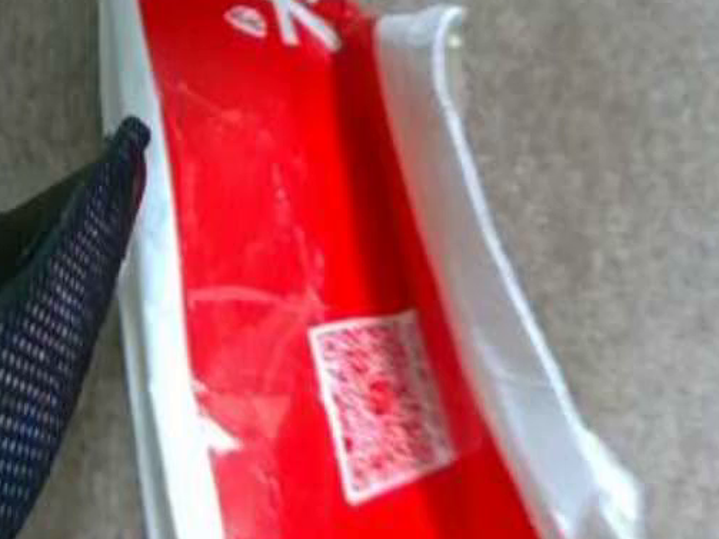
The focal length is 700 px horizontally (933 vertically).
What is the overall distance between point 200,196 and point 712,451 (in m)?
0.178

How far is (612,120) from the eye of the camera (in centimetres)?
25.2

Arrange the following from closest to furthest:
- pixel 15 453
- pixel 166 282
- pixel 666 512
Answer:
pixel 15 453, pixel 166 282, pixel 666 512

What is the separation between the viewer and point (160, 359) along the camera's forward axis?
0.143 meters

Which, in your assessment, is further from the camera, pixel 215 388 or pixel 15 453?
pixel 215 388

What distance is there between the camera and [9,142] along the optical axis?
0.154 metres

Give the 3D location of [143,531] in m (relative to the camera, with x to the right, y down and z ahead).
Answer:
(-0.044, 0.040, 0.149)

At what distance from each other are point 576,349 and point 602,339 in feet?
0.040

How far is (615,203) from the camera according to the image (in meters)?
0.239

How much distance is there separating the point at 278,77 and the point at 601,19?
156 mm

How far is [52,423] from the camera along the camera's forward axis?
0.302 ft

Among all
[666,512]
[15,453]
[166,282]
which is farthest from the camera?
[666,512]

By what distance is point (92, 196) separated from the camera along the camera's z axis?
0.333 ft

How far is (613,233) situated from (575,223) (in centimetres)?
1.8

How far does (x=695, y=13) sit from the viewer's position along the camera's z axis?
30.2 centimetres

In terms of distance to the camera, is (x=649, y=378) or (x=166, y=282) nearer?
(x=166, y=282)

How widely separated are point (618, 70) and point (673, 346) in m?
0.083

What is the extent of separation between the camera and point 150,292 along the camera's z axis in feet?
0.474

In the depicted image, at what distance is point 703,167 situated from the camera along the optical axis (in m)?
0.271

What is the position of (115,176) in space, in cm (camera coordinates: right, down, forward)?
(-3.8, -1.1, 10.9)

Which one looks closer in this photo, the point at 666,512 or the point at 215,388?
the point at 215,388

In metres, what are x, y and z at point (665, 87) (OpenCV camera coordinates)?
(0.125, -0.056, 0.274)
